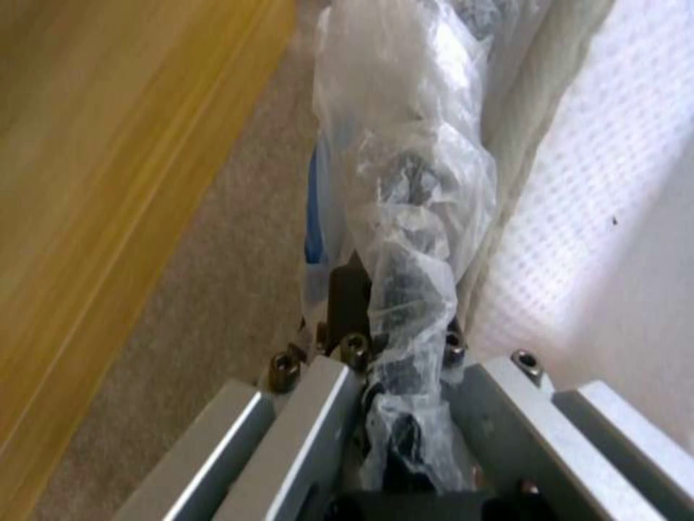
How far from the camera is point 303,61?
1.678 ft

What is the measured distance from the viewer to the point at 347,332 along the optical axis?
0.112m

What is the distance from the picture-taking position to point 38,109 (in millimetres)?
354

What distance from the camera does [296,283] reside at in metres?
0.435

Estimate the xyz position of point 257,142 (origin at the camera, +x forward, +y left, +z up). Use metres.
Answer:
(0.472, 0.117, 0.121)

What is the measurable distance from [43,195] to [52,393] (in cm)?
14.1

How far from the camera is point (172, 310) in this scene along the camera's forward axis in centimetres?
41.0

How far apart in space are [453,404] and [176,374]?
1.223 feet

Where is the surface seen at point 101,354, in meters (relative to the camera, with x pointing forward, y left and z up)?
(0.366, 0.255, -0.073)

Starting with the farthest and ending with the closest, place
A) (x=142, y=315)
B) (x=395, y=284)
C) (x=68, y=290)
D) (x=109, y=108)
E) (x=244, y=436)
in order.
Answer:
1. (x=142, y=315)
2. (x=109, y=108)
3. (x=68, y=290)
4. (x=395, y=284)
5. (x=244, y=436)

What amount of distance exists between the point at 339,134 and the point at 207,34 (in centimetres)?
34.6

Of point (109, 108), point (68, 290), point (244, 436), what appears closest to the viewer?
point (244, 436)

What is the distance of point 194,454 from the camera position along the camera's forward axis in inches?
2.90

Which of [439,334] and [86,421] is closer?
[439,334]

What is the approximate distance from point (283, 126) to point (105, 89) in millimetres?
204

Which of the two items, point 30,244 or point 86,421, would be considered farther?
point 86,421

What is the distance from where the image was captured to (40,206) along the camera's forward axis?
1.090 ft

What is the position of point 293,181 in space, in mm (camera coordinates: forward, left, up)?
(466, 68, 80)

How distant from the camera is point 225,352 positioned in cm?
40.8

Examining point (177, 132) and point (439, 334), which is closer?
point (439, 334)

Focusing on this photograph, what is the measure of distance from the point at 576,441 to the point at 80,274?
385 mm

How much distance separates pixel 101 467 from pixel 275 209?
11.19 inches

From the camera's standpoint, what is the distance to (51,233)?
1.074 feet
